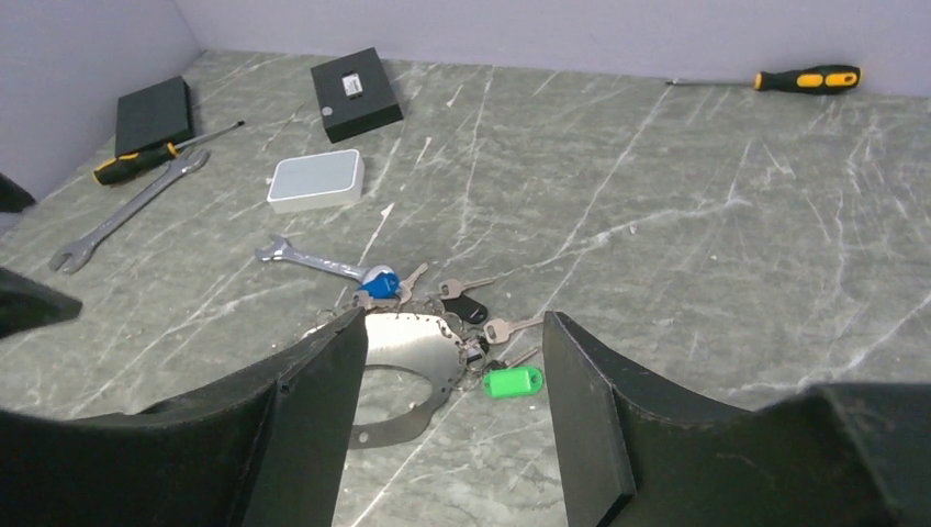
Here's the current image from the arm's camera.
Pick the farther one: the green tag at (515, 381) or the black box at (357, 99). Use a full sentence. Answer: Comparing the green tag at (515, 381) with the black box at (357, 99), the object at greater depth is the black box.
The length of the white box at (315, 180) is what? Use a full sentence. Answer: The true length of the white box at (315, 180), not its pixel size, is 0.109 metres.
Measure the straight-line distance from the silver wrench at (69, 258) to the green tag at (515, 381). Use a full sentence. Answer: The distance of the silver wrench at (69, 258) from the green tag at (515, 381) is about 0.558 metres.
